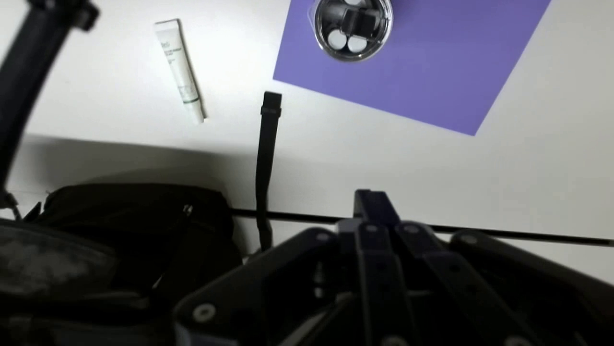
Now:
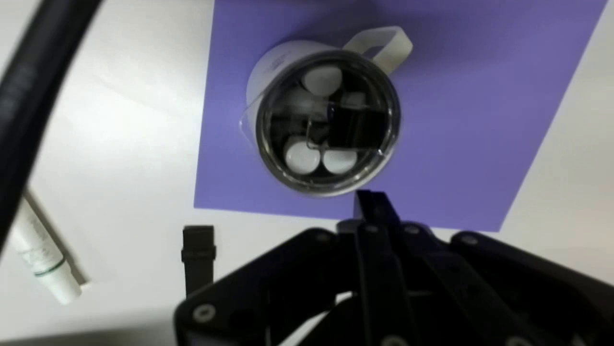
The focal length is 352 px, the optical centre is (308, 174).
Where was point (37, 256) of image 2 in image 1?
[187, 91]
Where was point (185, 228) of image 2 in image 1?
[265, 92]
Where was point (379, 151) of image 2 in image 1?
[378, 41]
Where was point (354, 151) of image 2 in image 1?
[365, 39]
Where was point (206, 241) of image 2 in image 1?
[276, 104]
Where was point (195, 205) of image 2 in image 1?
[274, 76]
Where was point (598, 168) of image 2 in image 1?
[559, 98]
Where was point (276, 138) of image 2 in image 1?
[325, 29]
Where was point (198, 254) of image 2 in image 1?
[270, 111]
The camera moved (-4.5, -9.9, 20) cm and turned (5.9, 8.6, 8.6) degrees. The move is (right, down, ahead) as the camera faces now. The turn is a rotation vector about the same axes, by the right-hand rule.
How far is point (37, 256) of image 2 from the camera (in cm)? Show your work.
Match in image 1: (187, 91)
Lens distortion: small
Without the rotation = (187, 91) rotated by (-5.9, -8.6, -8.6) degrees = (118, 148)
Shift in y = 148 − 256 = -108 px
Pixels from centre = 148 − 174 = -26 px
Depth = (focal length × move down − pixels from centre × move ahead) ÷ shift = (352 × (-9.9) − (-26) × 20) ÷ (-108) = (-3484.8 − (-520)) ÷ (-108) = -2964.8 ÷ (-108) = 27.5 cm
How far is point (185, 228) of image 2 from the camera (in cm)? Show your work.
Match in image 1: (265, 92)
Lens distortion: small
Without the rotation = (265, 92) rotated by (-5.9, -8.6, -8.6) degrees = (202, 139)
Shift in y = 139 − 228 = -89 px
Pixels from centre = 139 − 174 = -35 px
Depth = (focal length × move down − pixels from centre × move ahead) ÷ shift = (352 × (-9.9) − (-35) × 20) ÷ (-89) = (-3484.8 − (-700)) ÷ (-89) = -2784.8 ÷ (-89) = 31.3 cm
